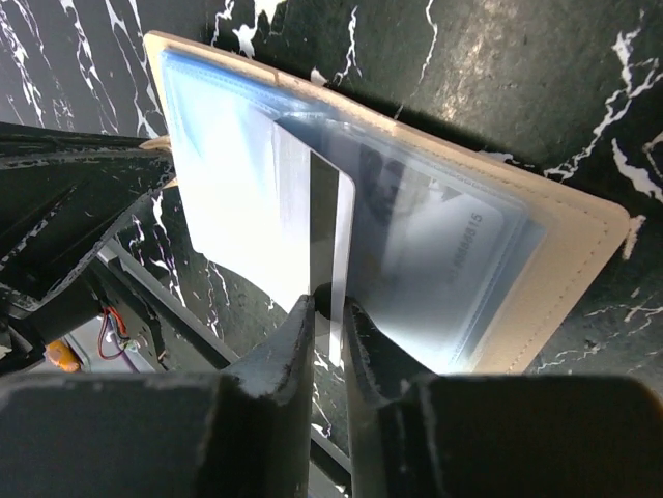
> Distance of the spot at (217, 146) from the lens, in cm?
It's roughly 14.9 cm from the lens.
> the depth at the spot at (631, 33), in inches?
Estimated at 2.8 in.
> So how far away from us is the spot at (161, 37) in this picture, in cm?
Close to 14.1 cm.
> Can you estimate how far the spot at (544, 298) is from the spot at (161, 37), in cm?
14.9 cm
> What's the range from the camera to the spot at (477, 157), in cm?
Close to 9.9 cm.
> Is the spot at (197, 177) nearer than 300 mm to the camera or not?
yes
